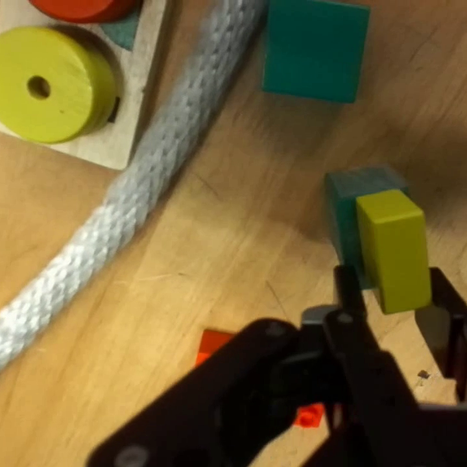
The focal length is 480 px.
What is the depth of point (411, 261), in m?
0.147
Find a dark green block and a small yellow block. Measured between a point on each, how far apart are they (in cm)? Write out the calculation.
Dark green block: at (317, 30), depth ~ 16.0 cm
Small yellow block: at (392, 219), depth ~ 14.3 cm
Gap across the image ~ 6.8 cm
Depth gap = 16.0 - 14.3 = 1.7 cm
Distance = sqrt(gap across the image**2 + depth gap**2) = sqrt(6.8**2 + 1.7**2) = 7.0 cm
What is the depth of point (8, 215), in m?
0.203
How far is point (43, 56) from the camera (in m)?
0.152
